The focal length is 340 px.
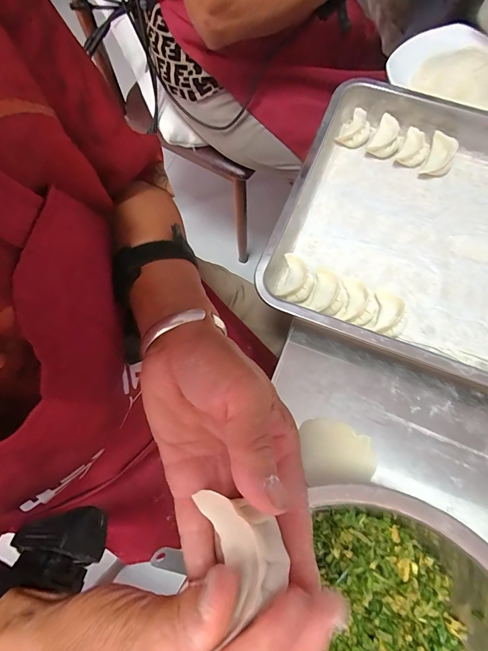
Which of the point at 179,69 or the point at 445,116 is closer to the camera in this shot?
the point at 445,116

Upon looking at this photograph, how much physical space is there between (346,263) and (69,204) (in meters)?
0.31

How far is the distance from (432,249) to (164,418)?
39.0 centimetres

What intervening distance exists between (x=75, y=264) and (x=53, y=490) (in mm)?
186

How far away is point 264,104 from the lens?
1.867 feet

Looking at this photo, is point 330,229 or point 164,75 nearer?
point 330,229

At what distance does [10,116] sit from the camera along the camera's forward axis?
0.15m

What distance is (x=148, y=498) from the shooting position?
367 millimetres

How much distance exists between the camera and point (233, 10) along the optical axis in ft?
1.41

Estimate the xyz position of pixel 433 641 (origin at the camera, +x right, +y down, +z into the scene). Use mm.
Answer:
(157, 261, 278)

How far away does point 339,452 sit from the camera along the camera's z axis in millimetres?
347

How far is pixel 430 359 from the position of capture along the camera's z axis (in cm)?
32.7

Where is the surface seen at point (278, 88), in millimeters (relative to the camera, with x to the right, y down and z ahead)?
(58, -397, 564)

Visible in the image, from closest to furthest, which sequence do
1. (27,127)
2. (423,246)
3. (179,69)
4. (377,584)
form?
(27,127)
(377,584)
(423,246)
(179,69)

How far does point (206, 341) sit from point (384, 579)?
26.4 cm

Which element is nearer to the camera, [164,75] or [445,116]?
[445,116]

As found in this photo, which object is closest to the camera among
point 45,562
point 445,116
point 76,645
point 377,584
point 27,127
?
point 76,645

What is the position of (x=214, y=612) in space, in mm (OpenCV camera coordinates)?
(-11, 110, 129)

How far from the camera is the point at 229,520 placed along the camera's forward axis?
160 millimetres

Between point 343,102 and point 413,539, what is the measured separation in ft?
1.69

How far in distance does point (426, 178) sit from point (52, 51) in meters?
0.44

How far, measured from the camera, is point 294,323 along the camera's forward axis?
1.287ft

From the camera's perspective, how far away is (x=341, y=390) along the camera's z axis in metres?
0.37
